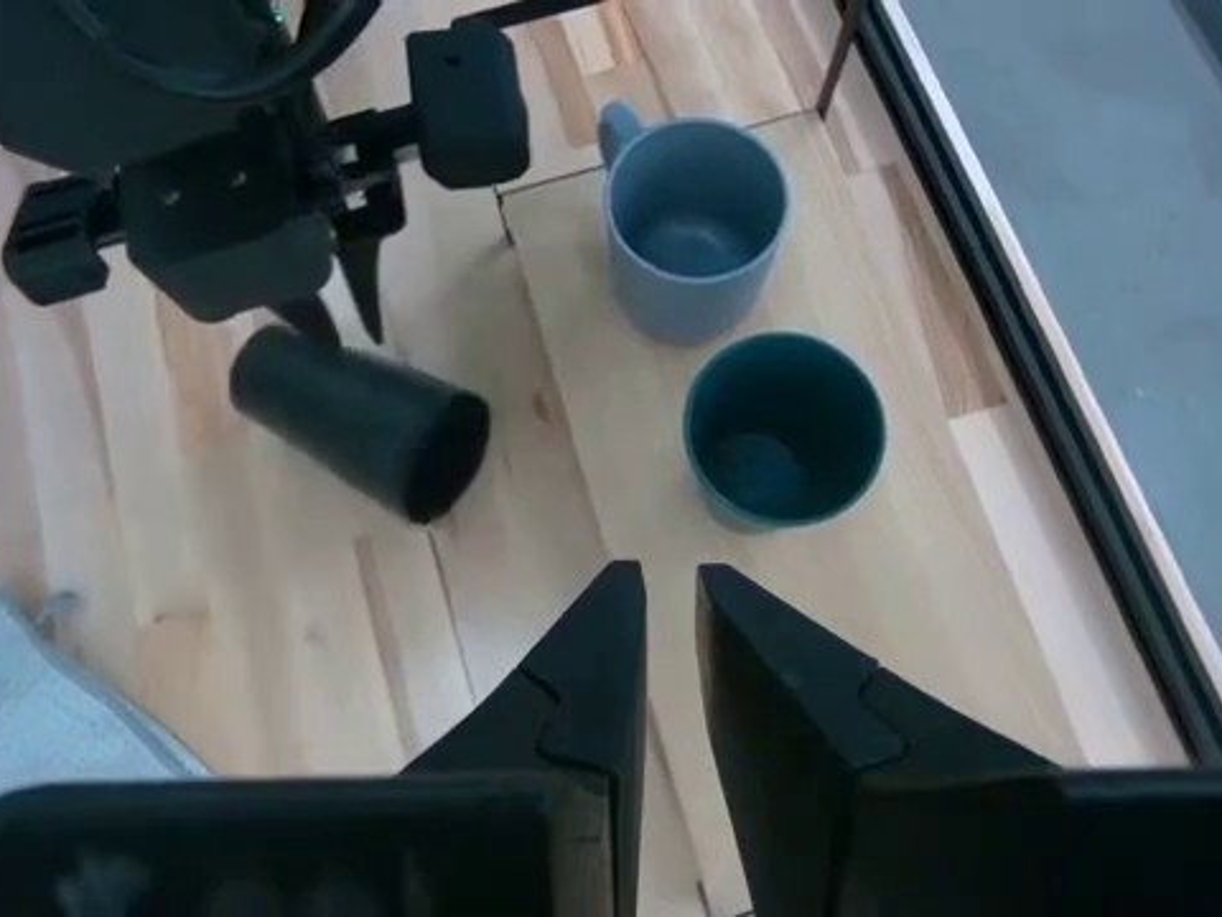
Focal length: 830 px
Edge to edge, how wide is the black cup at pixel (378,419)? Roughly is fine.
6 cm
Please estimate how far the dark teal tapered cup at pixel (785,411) lies from the black cup at pixel (378,419). Roughly is fine.
Straight line: 20 cm.
Figure out the length of the black cup at pixel (378,419). Roughly is fine.
Probably 14 cm.
